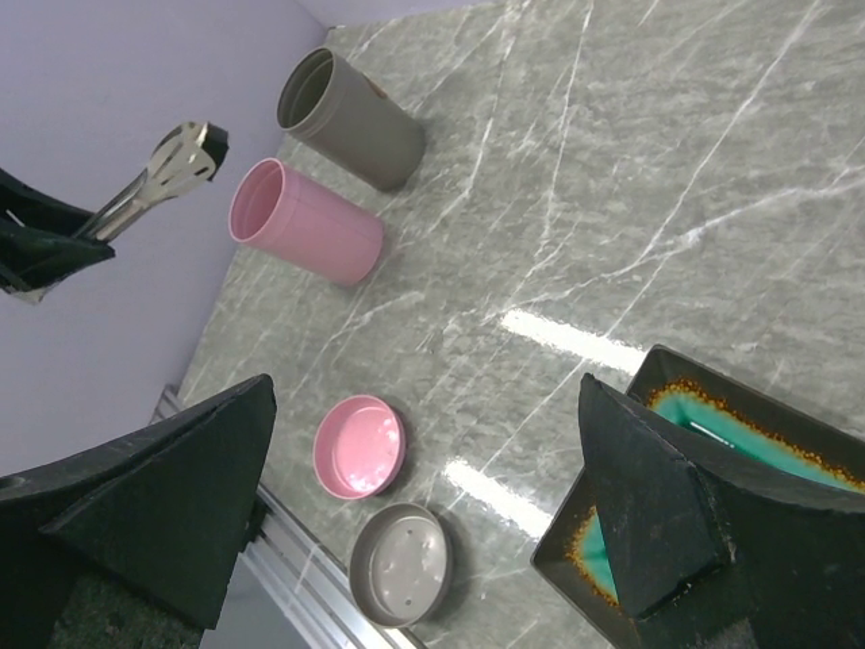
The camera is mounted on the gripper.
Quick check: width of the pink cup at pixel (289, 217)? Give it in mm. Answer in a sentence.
The real width of the pink cup at pixel (289, 217) is roughly 96 millimeters.

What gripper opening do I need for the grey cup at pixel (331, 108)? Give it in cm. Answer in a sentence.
In reality, the grey cup at pixel (331, 108) is 10 centimeters wide.

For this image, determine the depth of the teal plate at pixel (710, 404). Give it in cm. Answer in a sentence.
The z-distance from the camera to the teal plate at pixel (710, 404) is 39 centimeters.

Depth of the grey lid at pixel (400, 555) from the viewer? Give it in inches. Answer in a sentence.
From the lens, the grey lid at pixel (400, 555) is about 21 inches away.

